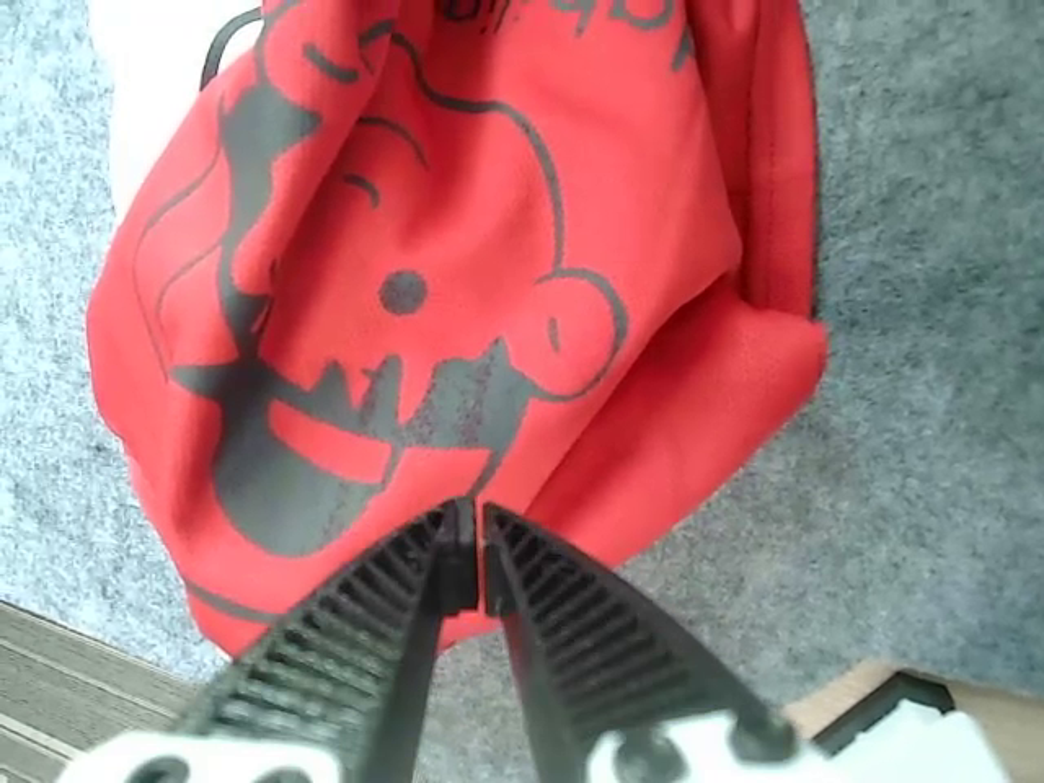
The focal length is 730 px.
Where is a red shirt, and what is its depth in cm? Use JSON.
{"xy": [439, 278], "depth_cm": 15.0}
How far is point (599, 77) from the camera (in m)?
0.154
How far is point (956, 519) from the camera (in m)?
0.198
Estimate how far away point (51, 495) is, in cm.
28.6
